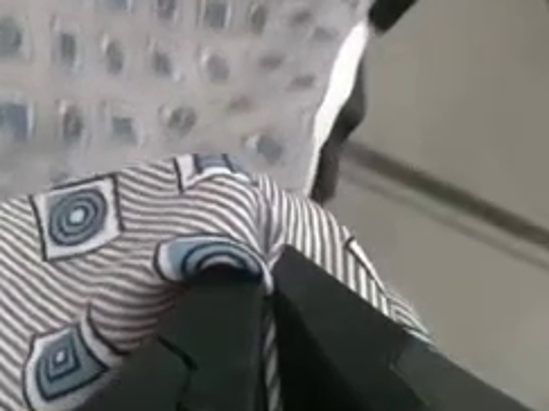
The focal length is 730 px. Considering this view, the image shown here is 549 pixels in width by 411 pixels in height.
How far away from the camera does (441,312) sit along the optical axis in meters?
1.655

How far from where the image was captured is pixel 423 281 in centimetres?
167.7

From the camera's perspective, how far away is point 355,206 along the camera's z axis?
1.692 meters

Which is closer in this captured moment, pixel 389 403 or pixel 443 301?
pixel 389 403

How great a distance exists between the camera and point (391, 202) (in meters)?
1.761

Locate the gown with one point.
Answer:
(147, 247)

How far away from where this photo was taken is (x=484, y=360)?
164.9 cm

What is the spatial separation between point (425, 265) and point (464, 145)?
0.479 meters

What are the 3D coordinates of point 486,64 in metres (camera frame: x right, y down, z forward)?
(0.657, -0.444, 2.333)

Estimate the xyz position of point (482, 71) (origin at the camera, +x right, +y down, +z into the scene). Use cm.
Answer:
(63.4, -41.6, 229.9)

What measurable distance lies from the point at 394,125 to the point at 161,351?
1.898m

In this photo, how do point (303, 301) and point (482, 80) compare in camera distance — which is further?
point (482, 80)

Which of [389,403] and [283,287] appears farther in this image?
[283,287]

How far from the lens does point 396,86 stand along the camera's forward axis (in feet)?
6.643

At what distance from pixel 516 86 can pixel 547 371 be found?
97.7 centimetres

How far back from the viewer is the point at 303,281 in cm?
9.4

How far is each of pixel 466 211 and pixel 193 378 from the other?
188.4cm

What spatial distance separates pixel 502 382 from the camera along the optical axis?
164.0 centimetres
